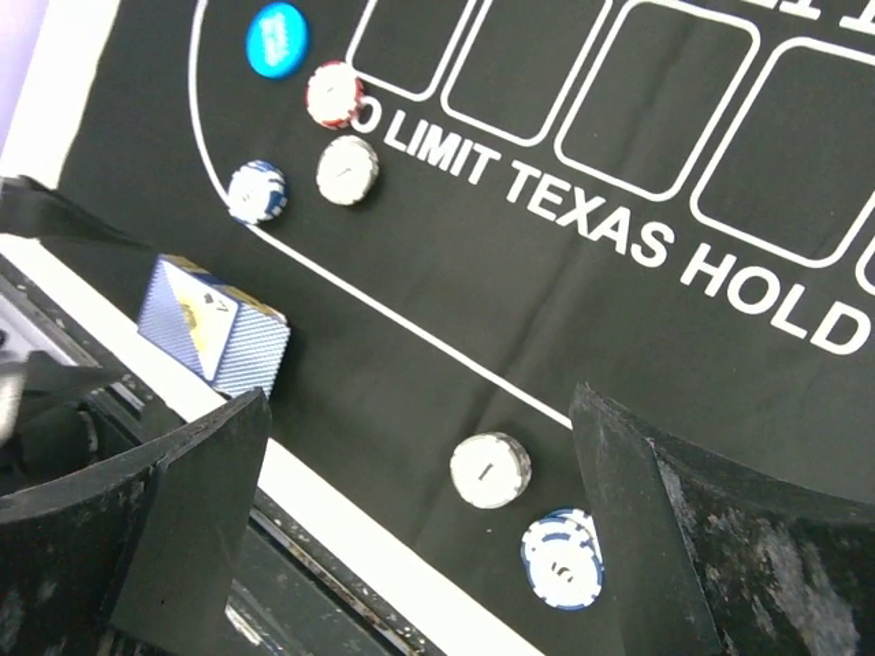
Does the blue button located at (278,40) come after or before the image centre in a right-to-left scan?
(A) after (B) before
A
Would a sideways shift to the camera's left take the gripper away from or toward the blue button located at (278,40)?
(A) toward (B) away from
A
